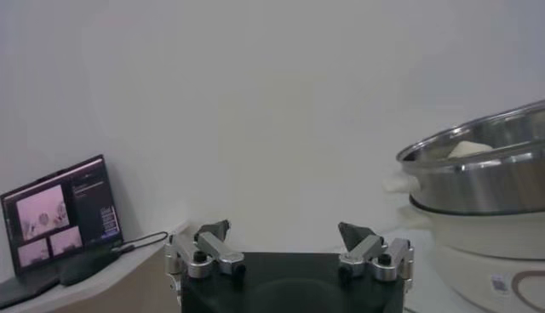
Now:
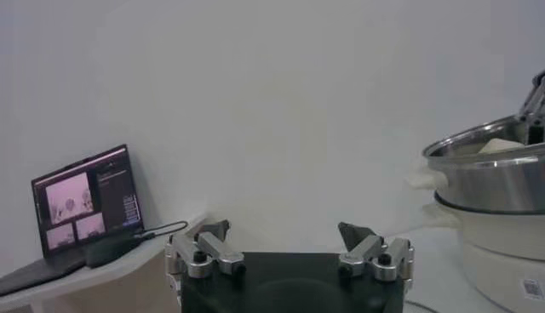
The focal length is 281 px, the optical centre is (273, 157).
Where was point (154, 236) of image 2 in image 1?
[133, 248]
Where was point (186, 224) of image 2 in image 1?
[166, 234]
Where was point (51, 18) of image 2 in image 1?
[18, 25]
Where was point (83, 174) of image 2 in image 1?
[58, 187]
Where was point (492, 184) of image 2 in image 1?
[461, 187]
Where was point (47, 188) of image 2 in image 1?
[18, 202]
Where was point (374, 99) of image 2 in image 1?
[351, 104]
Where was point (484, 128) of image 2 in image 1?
[453, 131]
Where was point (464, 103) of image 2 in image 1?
[437, 106]
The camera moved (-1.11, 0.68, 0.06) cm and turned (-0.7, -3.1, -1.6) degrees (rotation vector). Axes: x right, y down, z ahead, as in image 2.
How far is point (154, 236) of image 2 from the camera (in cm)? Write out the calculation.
Same point in image 1: (133, 248)
Lens distortion: small
Corrected for the turn = (133, 248) rotated by (0.7, 3.1, 1.6) degrees = (150, 238)
Shift in x = 150 − 154 = -4 px, too small to triangulate
Depth ≈ 65.8 cm
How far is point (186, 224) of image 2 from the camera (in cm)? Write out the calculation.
Same point in image 1: (166, 234)
Lens distortion: small
Corrected for the turn = (166, 234) rotated by (0.7, 3.1, 1.6) degrees = (181, 226)
Shift in x = 181 − 186 = -5 px, too small to triangulate
Depth ≈ 66.8 cm
